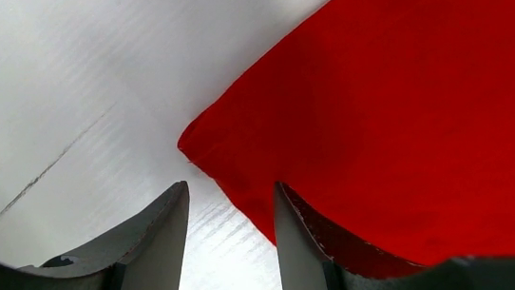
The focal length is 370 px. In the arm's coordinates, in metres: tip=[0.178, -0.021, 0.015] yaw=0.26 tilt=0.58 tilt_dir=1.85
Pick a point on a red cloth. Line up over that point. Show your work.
Red cloth: pixel (390, 108)
Going straight down, the gripper lands at: (229, 182)
Gap right in the image ≈ 0.063 m
Gap up in the image ≈ 0.032 m
Image right, in the arm's axes = (cos(yaw), sin(yaw)) = (cos(0.26), sin(0.26)) = (0.966, 0.257)
Image up, in the arm's axes = (-sin(yaw), cos(yaw)) = (-0.257, 0.966)
Move = gap right · image right + gap up · image up = 0.063 · (0.966, 0.257) + 0.032 · (-0.257, 0.966) = (0.053, 0.047) m
Goal = tip + move = (0.178, -0.021) + (0.053, 0.047) = (0.231, 0.026) m
Length of the move = √(0.053² + 0.047²) = 0.071 m
Already lined up (within 0.02 m)? 0.071 ≥ 0.02, so no
